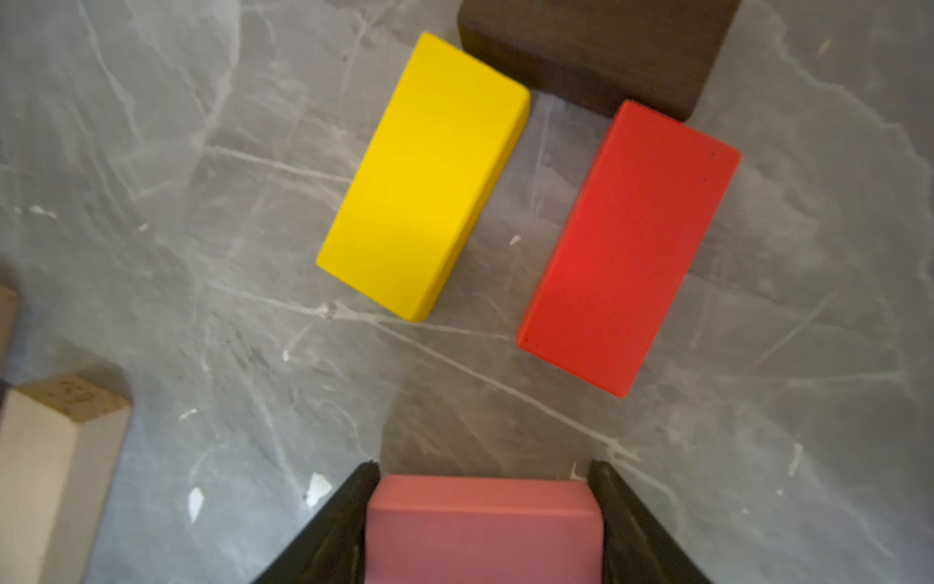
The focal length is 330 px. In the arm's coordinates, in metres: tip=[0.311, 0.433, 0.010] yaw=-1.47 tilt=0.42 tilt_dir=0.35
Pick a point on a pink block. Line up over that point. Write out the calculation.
Pink block: at (482, 531)
Spot straight below the gripper: (478, 481)
Offset right in the picture ≈ 0.003 m
Offset up in the picture ≈ 0.003 m
Picture right, in the arm's axes = (cos(yaw), sin(yaw)) = (cos(-1.47), sin(-1.47)) = (0.101, -0.995)
Picture up, in the arm's axes = (-sin(yaw), cos(yaw)) = (0.995, 0.101)
Move = offset right · picture right + offset up · picture up = 0.003 · (0.101, -0.995) + 0.003 · (0.995, 0.101) = (0.003, -0.003) m
Target = tip + move = (0.311, 0.433) + (0.003, -0.003) = (0.314, 0.430) m
Length of the move = √(0.003² + (-0.003)²) = 0.004 m
Lined up before the move (within 0.02 m)? 0.004 < 0.02, so yes
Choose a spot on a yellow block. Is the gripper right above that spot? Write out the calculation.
Yellow block: at (424, 176)
Spot straight below the gripper: (478, 481)
Offset right in the picture ≈ -0.010 m
Offset up in the picture ≈ 0.075 m
Picture right, in the arm's axes = (cos(yaw), sin(yaw)) = (cos(-1.47), sin(-1.47)) = (0.101, -0.995)
Picture up, in the arm's axes = (-sin(yaw), cos(yaw)) = (0.995, 0.101)
Move = offset right · picture right + offset up · picture up = -0.010 · (0.101, -0.995) + 0.075 · (0.995, 0.101) = (0.074, 0.018) m
Target = tip + move = (0.311, 0.433) + (0.074, 0.018) = (0.385, 0.451) m
Length of the move = √(0.074² + 0.018²) = 0.076 m
Lined up (within 0.02 m)? 0.076 ≥ 0.02, so no
